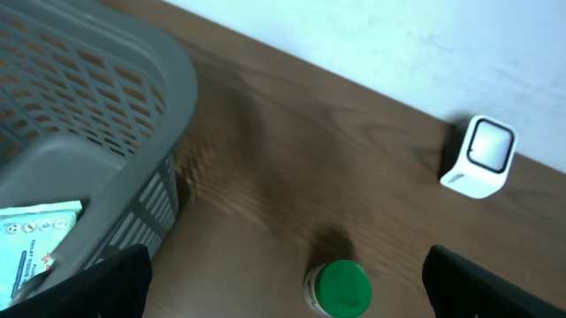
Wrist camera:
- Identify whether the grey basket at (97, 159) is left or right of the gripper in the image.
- Left
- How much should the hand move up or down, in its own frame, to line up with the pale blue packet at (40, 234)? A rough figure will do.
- 0.16 meters down
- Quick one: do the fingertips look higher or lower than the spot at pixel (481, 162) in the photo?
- Lower
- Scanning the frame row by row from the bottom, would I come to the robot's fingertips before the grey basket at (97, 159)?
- Yes
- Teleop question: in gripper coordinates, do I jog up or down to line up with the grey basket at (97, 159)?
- Down
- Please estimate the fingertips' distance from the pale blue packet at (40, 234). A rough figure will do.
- 0.38 meters
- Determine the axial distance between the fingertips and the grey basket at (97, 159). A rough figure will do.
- 0.29 meters
